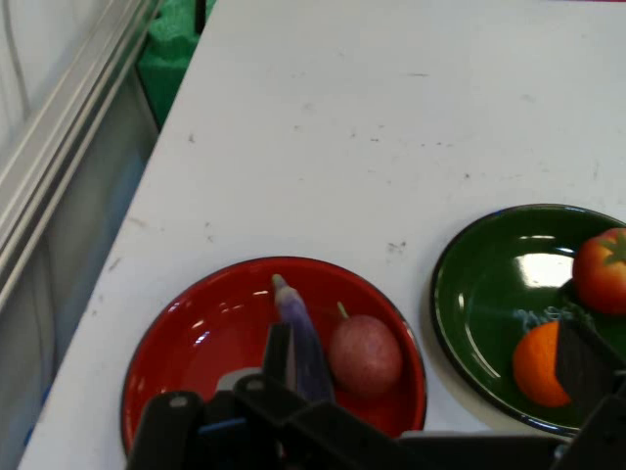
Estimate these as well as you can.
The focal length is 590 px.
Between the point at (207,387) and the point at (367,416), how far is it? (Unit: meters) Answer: That's roughly 0.138 meters.
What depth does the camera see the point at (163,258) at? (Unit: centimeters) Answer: That's 59.9 centimeters.
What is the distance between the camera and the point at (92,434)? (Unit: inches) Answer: The camera is 19.4 inches from the point at (92,434).
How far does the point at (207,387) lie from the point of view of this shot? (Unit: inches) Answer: 20.1 inches, roughly.
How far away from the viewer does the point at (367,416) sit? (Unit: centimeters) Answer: Its depth is about 48.8 centimeters.
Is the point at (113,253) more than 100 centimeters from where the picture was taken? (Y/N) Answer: N.
